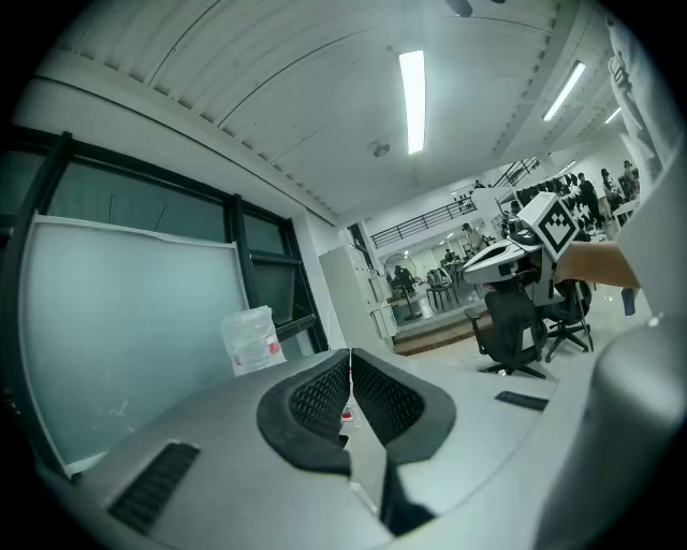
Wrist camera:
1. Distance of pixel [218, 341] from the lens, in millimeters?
969 mm
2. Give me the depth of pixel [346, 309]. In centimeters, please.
199.3 cm
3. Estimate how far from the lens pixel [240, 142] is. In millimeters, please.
1134 mm
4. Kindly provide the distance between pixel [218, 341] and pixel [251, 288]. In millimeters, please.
520 mm
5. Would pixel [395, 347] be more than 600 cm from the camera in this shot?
nope
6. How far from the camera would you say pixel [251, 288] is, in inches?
52.1 in
